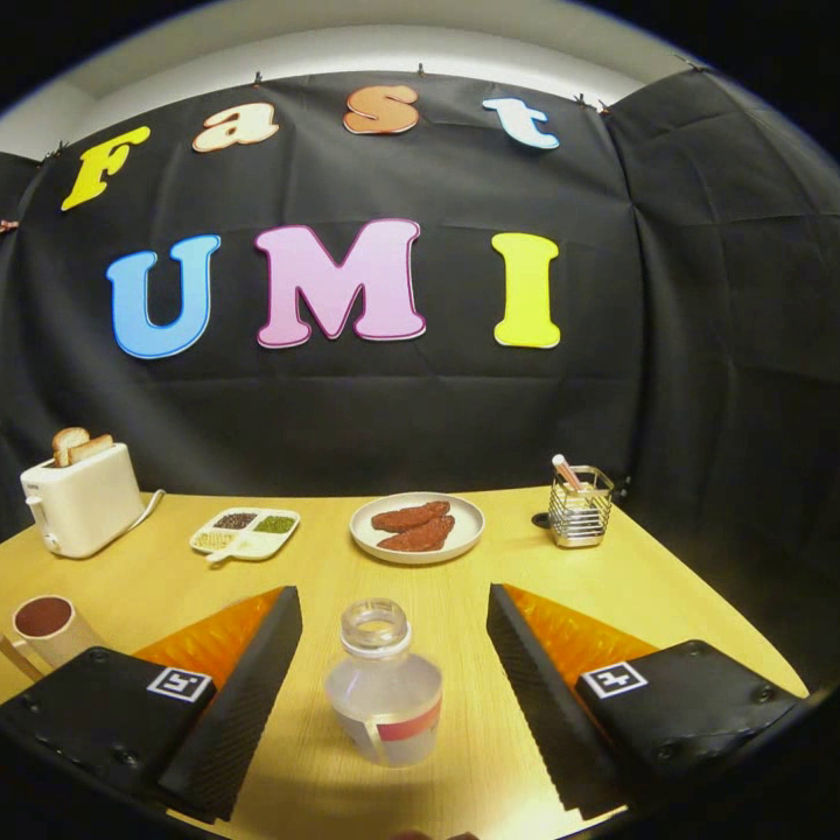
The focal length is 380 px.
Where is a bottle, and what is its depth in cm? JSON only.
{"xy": [382, 680], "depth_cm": 14.7}
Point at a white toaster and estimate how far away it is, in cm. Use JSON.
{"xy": [86, 494], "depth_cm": 44.1}
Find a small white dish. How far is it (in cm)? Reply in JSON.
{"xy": [464, 511], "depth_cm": 59.2}
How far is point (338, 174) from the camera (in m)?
0.66
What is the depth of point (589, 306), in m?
0.77
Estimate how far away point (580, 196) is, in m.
0.71
